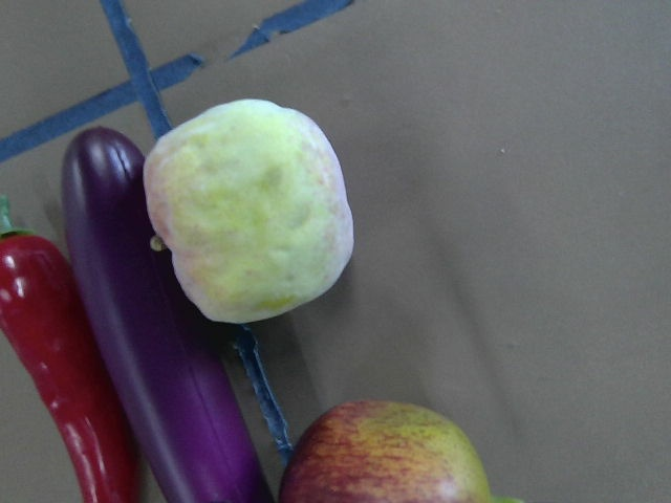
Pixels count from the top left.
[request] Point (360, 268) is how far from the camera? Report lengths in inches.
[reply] 8 inches
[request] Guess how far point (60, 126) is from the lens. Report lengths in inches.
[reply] 9 inches
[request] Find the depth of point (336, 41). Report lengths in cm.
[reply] 21 centimeters
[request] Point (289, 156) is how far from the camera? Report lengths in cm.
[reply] 15 centimeters
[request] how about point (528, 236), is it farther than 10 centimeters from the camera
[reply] yes
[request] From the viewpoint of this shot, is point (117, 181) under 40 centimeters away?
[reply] yes
